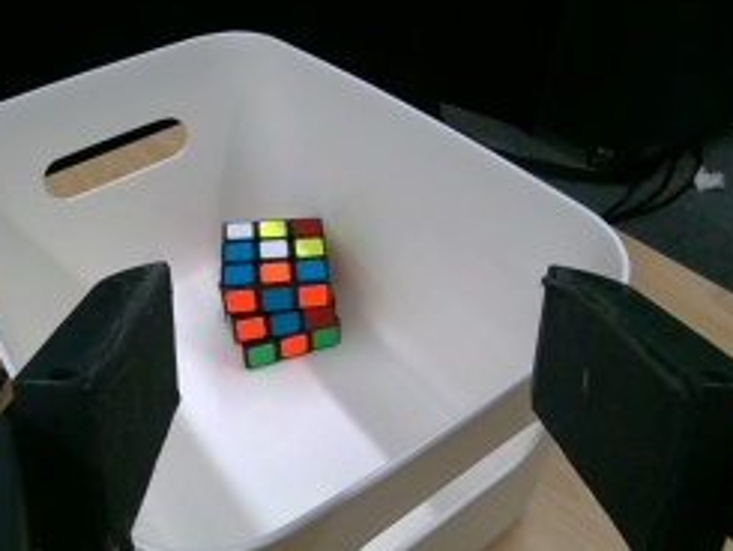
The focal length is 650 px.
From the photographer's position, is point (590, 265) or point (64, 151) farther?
point (64, 151)

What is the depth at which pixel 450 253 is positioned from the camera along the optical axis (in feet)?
0.97

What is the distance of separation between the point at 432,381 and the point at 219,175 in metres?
0.18

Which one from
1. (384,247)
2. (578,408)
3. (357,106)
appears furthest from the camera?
(384,247)

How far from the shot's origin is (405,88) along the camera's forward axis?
1338 millimetres

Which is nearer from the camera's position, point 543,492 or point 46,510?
point 46,510

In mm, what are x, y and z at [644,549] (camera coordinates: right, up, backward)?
(32, -32, -79)

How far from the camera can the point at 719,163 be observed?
1.60 meters

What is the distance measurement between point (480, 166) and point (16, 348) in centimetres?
18.2

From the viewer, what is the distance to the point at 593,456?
0.294ft

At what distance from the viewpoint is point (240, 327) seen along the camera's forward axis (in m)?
0.33

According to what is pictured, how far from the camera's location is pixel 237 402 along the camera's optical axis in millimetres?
343

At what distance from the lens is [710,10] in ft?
4.01

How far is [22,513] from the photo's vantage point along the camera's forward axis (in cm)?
5.4

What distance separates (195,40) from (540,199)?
206 mm

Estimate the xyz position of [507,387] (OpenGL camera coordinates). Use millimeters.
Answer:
(36, -29, -173)

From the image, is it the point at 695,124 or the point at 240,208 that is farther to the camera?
the point at 695,124

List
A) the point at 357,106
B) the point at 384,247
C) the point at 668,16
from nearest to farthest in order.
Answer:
1. the point at 357,106
2. the point at 384,247
3. the point at 668,16

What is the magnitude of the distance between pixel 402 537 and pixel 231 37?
26.6 centimetres

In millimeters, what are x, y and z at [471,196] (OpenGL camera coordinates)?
(42, 32, -271)

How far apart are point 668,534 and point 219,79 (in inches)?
13.18

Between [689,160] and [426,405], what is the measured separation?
58.64 inches

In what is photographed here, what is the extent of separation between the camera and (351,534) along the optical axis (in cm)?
16.5
